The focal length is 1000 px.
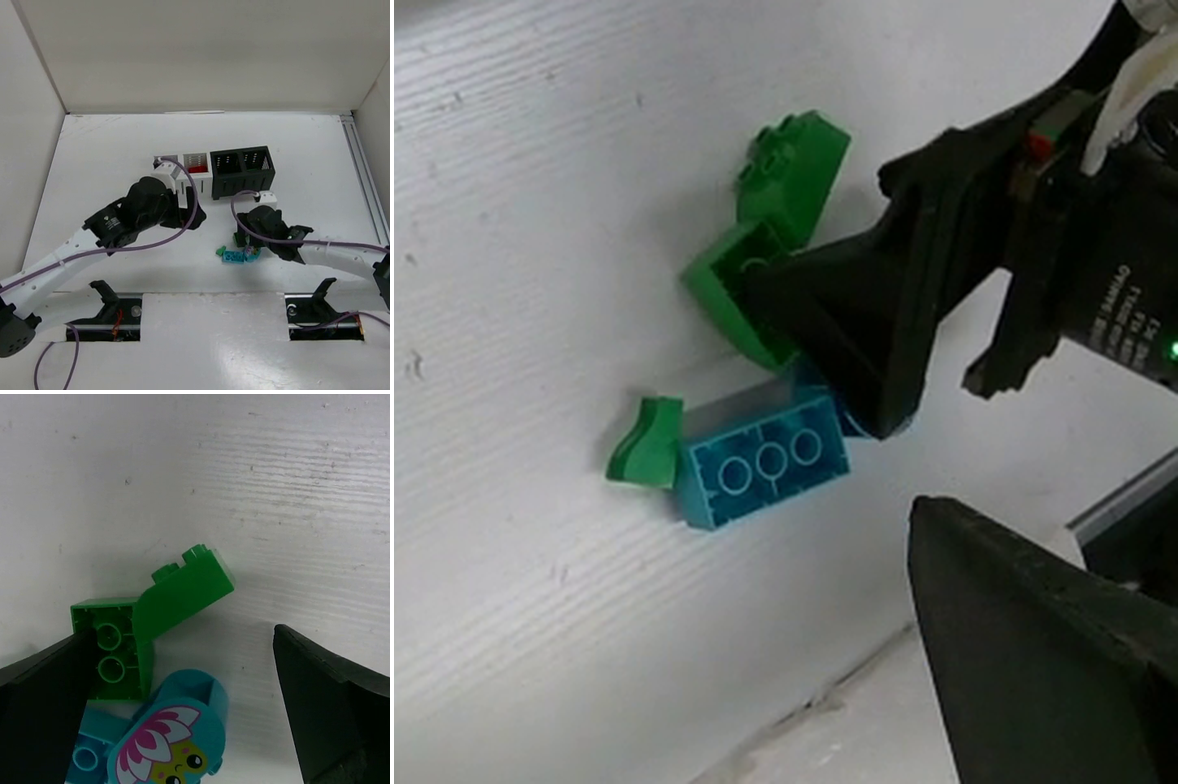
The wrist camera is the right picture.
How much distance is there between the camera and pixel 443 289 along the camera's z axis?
32.1cm

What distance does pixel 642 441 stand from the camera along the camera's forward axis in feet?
1.133

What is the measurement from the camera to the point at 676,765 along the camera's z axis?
36.5 centimetres

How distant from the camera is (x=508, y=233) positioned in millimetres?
334

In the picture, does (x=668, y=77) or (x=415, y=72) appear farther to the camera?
(x=668, y=77)

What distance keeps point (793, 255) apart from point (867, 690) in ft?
0.604

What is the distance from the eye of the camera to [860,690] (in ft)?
1.340

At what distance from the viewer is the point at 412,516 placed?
0.313 meters

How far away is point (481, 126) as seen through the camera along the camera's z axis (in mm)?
329

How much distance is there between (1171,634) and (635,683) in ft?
0.946

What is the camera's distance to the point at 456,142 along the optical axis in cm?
32.4

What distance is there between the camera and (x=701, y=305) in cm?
37.3

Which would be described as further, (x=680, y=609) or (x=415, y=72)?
(x=680, y=609)

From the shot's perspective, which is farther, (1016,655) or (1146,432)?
(1146,432)

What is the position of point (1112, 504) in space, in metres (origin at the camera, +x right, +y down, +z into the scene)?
(0.152, 0.053, 0.497)

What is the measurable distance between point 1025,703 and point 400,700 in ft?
0.847

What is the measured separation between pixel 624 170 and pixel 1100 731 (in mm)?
300

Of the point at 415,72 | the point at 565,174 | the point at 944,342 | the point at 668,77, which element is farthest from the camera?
the point at 944,342

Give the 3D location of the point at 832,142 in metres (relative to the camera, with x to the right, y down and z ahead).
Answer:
(0.016, -0.091, 0.372)

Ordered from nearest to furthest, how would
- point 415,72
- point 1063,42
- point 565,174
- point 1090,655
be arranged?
point 1090,655
point 415,72
point 565,174
point 1063,42

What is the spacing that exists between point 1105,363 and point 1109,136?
235 millimetres

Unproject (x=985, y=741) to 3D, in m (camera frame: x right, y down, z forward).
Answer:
(0.023, 0.042, 0.123)

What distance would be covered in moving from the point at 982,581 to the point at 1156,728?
40 millimetres
